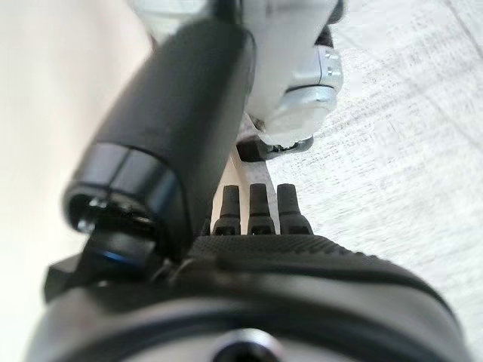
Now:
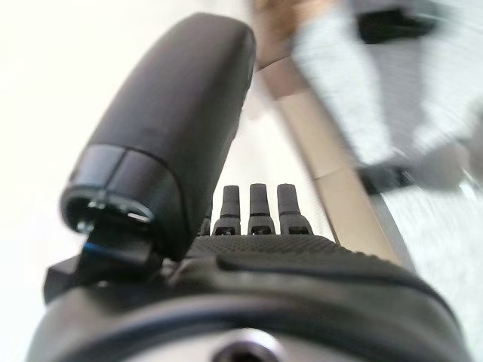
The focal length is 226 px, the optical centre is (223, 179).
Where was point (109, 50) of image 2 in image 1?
out of view
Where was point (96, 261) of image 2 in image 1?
on the gripper
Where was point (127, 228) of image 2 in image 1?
on the gripper
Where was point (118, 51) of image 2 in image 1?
out of view
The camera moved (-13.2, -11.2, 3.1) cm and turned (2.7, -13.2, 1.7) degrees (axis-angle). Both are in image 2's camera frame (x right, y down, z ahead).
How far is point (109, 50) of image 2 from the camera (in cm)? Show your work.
In image 1: out of view, so can't triangulate
Depth ≈ 43.6 cm
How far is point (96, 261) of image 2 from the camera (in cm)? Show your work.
In image 1: it moves with the camera, so can't triangulate
Depth ≈ 5.3 cm
